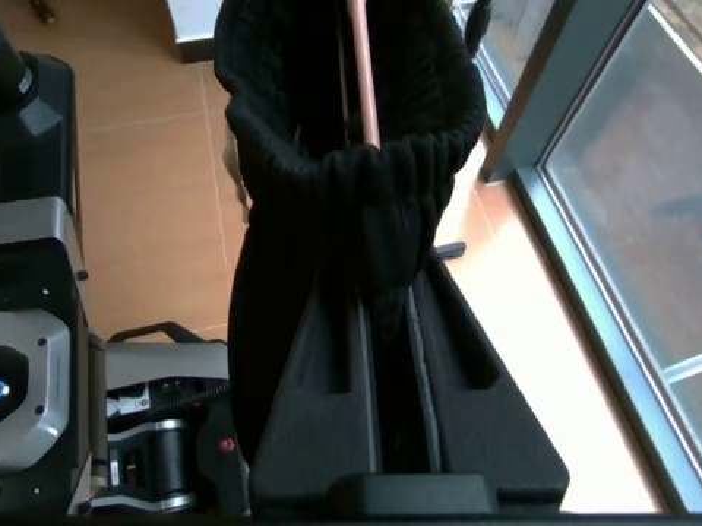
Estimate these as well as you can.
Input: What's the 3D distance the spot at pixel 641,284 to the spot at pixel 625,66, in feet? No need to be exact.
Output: ~2 ft
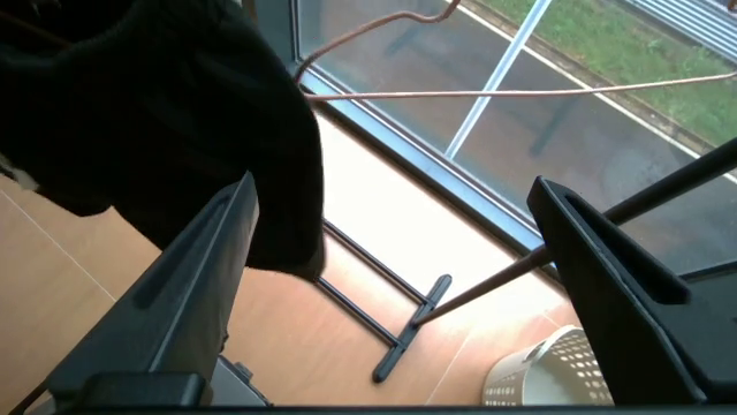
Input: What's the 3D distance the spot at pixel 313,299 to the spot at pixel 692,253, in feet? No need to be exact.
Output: ~4 ft
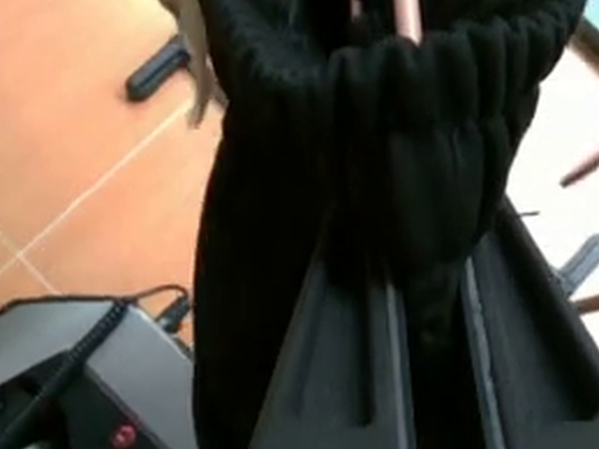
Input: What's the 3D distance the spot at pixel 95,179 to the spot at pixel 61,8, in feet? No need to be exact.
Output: ~1 ft
